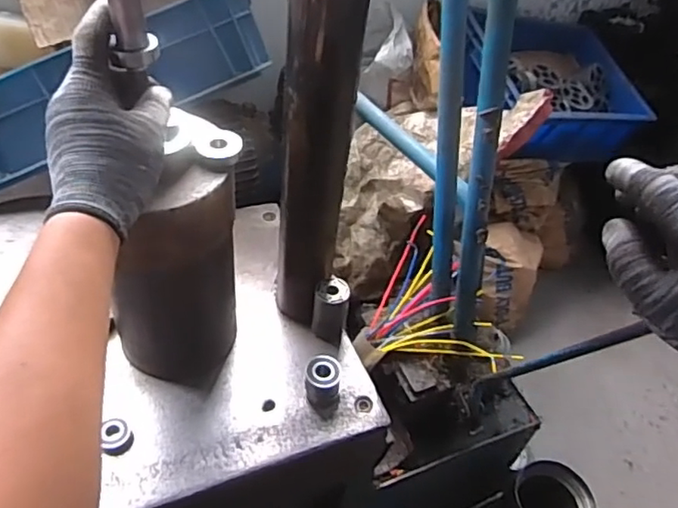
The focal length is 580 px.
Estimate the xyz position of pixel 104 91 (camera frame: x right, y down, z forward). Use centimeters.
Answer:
(-16.7, -11.6, 41.1)

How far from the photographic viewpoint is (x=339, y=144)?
54.7cm

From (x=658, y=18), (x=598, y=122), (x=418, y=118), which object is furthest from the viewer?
(x=658, y=18)

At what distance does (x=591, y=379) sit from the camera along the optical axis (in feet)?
3.815

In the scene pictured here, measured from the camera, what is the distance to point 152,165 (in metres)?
0.421

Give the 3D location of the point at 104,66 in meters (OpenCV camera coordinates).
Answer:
(-0.169, -0.135, 0.417)

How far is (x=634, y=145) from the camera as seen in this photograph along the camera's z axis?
4.478 feet

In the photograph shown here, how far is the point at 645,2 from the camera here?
4.851 ft

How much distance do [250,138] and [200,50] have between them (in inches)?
8.12

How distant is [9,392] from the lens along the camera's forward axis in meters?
0.289

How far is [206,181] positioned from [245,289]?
0.276 m

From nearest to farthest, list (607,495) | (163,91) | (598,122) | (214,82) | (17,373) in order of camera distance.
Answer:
(17,373), (163,91), (214,82), (607,495), (598,122)

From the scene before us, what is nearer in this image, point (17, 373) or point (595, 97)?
point (17, 373)

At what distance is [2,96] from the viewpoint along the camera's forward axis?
71.0cm

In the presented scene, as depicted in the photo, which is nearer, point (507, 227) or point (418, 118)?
point (418, 118)

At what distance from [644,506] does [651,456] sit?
111 millimetres

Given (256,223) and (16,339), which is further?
(256,223)

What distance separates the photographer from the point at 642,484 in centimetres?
109.2

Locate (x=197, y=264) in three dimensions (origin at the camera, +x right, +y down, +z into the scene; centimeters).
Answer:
(-13.0, 1.0, 53.0)

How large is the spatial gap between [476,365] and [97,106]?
60.7cm

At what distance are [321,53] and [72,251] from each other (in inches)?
9.92

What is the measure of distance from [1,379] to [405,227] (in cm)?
65.7

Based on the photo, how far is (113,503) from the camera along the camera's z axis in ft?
1.757
